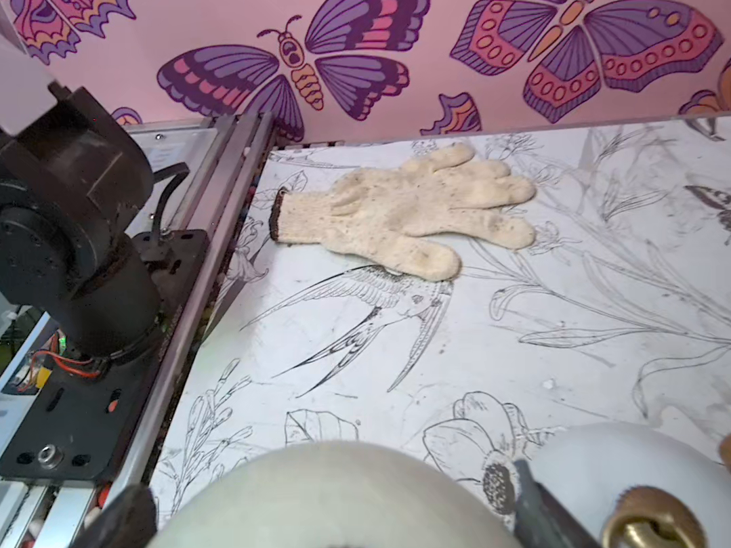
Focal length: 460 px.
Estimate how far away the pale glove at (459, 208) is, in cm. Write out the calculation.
True span ≈ 18.2 cm
Edge pixels: (322, 245), (535, 189)
Span in pixels = √((535 − 322)² + (245 − 189)²) = 220 px
Distance = focal length × true span ÷ span in pixels = 460 × 18.2 ÷ 220 = 38.1 cm
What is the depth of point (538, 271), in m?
0.322
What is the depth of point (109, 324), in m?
0.284
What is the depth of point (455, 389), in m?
0.268
